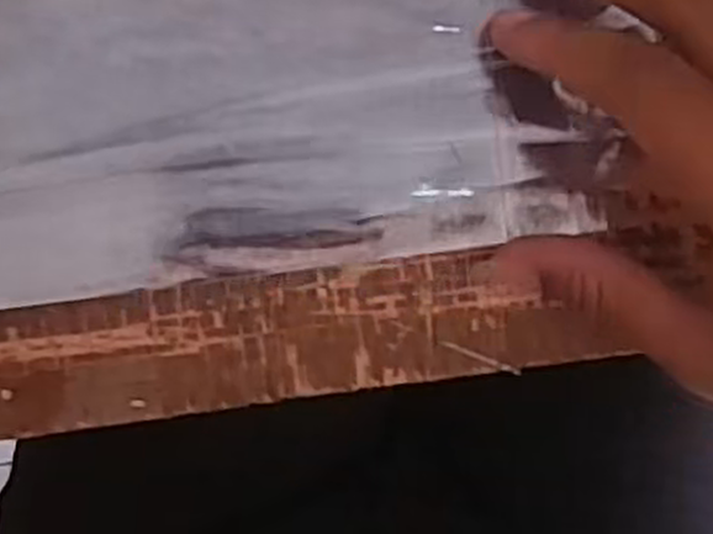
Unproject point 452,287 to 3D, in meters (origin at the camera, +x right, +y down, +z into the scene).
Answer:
(0.030, 0.007, 0.313)

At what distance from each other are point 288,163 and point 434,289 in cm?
6.3

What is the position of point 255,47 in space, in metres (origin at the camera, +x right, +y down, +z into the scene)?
(-0.030, -0.066, 0.288)

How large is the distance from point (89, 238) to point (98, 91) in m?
0.043

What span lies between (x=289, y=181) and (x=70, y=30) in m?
0.078

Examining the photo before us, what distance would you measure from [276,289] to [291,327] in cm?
1.3

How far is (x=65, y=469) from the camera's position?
1.723 ft

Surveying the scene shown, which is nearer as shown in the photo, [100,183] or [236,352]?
[100,183]

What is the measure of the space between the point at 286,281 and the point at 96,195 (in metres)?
0.066

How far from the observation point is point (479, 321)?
0.314 metres

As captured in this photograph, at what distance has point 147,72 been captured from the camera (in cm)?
28.3

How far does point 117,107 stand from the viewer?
0.927 ft

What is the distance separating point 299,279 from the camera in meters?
0.310

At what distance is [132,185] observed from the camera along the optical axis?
28.2 cm

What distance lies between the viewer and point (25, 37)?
280 mm

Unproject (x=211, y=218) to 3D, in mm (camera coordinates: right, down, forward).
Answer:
(-43, -14, 287)

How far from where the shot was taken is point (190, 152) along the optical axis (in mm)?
285

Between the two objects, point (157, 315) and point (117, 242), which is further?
point (157, 315)

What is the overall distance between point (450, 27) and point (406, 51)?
15 millimetres

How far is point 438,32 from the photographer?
0.295 m

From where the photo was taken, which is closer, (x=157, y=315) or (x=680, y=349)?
(x=680, y=349)
